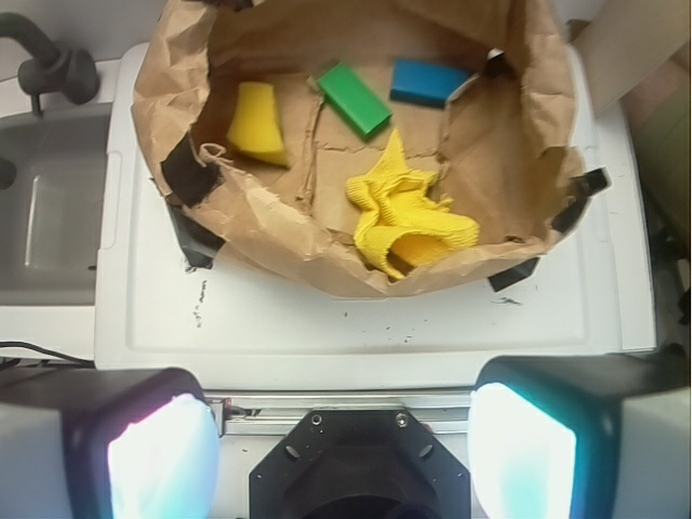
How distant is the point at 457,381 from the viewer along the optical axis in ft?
0.87

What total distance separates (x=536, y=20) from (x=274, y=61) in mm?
193

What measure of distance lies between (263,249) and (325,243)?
0.108ft

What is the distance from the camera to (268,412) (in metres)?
0.26

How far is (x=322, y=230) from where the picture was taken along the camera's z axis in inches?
6.05

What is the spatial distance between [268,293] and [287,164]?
0.10 metres

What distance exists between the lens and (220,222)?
0.561ft

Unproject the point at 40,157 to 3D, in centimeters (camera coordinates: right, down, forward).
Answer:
(-26.5, -9.9, 30.6)

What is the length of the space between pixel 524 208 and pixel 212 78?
0.882 feet

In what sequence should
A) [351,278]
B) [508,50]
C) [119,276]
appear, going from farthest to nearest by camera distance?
[119,276] → [508,50] → [351,278]

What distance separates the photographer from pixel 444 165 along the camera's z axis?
27.8 centimetres

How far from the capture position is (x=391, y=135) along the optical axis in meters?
0.28

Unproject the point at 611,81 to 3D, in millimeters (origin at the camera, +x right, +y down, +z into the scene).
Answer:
(228, -148, 263)

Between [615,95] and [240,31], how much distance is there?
29.7cm

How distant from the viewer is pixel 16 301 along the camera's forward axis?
0.928 ft

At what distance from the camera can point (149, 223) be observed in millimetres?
283

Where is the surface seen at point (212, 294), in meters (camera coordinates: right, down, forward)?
(-0.090, 0.023, 0.275)

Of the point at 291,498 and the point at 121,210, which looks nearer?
the point at 291,498

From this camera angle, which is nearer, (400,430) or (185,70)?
(185,70)

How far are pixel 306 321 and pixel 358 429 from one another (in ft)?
0.28

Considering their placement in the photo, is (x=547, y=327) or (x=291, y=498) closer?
(x=291, y=498)

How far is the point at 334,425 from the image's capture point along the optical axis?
247 millimetres

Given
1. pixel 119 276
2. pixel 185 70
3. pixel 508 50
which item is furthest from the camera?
pixel 119 276
